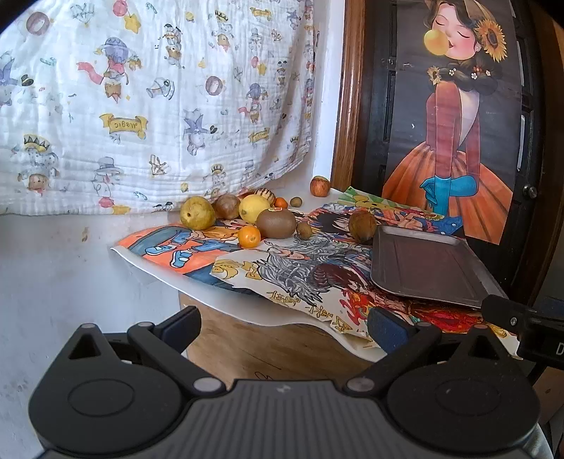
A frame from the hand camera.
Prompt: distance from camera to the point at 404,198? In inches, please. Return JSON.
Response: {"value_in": 39.0}

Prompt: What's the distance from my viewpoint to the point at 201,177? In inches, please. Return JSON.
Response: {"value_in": 15.7}

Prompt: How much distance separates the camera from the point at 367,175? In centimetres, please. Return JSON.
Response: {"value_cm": 103.8}

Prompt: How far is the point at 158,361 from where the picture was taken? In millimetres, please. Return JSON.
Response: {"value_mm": 67}

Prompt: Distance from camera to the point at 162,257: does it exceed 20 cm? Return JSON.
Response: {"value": true}

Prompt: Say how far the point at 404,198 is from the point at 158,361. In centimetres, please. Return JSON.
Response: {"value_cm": 109.2}

